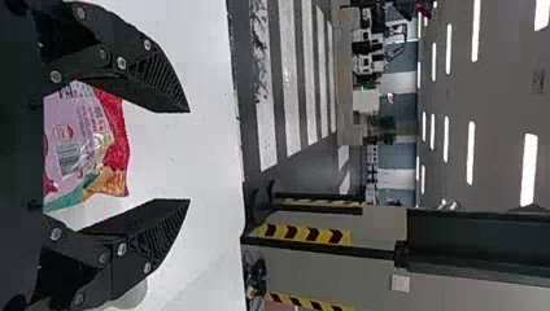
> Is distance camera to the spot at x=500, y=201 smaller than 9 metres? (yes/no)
yes
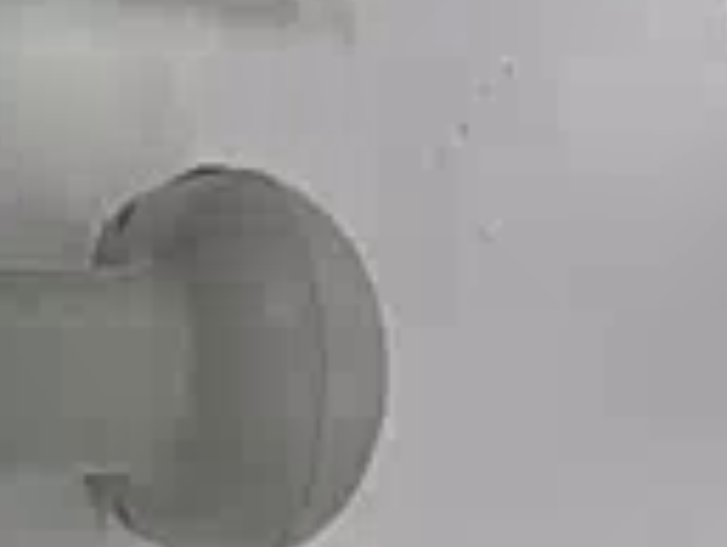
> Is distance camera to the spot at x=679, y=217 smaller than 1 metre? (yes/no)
yes
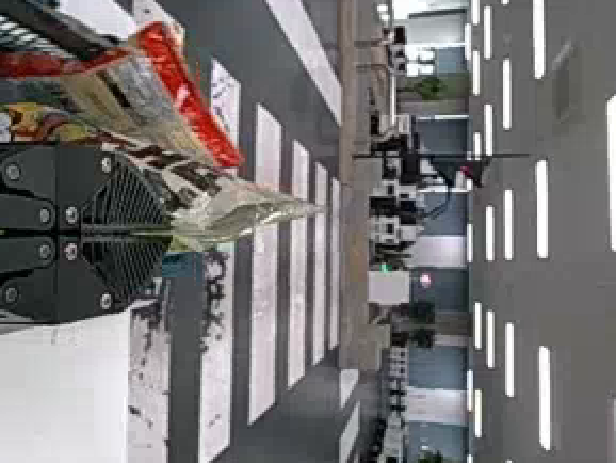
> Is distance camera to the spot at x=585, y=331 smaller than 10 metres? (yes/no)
yes
